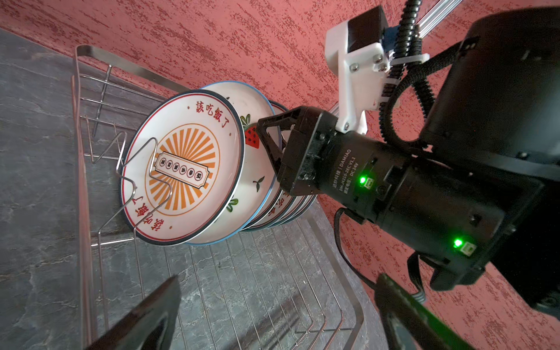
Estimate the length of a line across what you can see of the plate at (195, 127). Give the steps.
Physical span ~ 17.9 cm
Opposite edges: (154, 243), (210, 91)
Apparent span = sqrt((210 - 154)**2 + (243 - 91)**2) = 162 px
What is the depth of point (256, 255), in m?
0.367
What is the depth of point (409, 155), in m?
0.129
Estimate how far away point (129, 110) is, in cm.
35.2
